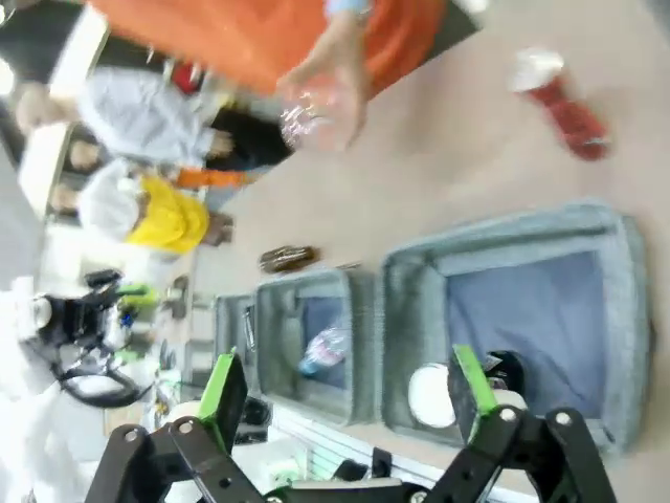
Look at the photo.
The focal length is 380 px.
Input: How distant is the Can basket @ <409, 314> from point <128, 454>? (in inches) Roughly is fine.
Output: Looks like 17 in.
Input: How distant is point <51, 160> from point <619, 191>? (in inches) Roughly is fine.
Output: Looks like 218 in.
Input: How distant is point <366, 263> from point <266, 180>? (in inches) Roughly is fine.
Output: Looks like 21 in.
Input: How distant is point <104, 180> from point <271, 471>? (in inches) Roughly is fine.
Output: Looks like 87 in.
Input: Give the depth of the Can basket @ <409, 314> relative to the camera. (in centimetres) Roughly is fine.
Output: The camera is 47 cm from the Can basket @ <409, 314>.
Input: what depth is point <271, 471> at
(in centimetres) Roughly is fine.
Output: 91 cm, roughly.
